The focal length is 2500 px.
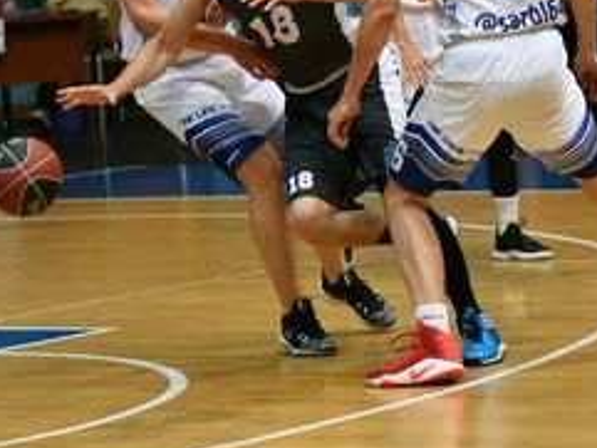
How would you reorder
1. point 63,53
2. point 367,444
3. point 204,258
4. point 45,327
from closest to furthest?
point 367,444, point 45,327, point 204,258, point 63,53

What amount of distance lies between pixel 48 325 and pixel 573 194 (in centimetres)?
428

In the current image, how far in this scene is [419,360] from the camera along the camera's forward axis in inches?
281

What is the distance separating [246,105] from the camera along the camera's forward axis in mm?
8140

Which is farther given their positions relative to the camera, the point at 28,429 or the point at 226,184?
the point at 226,184

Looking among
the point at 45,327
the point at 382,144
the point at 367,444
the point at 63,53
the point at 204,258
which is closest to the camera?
the point at 367,444

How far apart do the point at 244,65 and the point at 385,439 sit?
1626 millimetres

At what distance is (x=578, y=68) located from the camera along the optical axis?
23.4 feet

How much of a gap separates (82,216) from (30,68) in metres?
5.81

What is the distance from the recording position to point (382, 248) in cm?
1061

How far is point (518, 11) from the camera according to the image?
23.0 feet

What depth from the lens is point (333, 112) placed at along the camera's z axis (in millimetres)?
7197

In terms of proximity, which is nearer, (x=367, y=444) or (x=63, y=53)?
(x=367, y=444)

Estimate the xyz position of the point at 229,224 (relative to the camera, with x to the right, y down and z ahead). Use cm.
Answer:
(-33, 0, 1202)

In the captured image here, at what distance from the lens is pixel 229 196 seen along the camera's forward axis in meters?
13.5

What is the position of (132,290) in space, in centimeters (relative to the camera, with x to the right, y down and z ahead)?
(-65, 26, 982)

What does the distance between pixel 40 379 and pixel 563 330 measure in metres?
1.69

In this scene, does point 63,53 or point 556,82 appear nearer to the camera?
point 556,82

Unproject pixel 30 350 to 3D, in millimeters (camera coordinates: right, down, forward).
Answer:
(-899, 425, 8424)

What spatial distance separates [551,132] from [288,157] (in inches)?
36.0

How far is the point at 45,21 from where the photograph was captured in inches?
727

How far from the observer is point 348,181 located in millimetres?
7634

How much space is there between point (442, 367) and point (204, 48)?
1314 millimetres
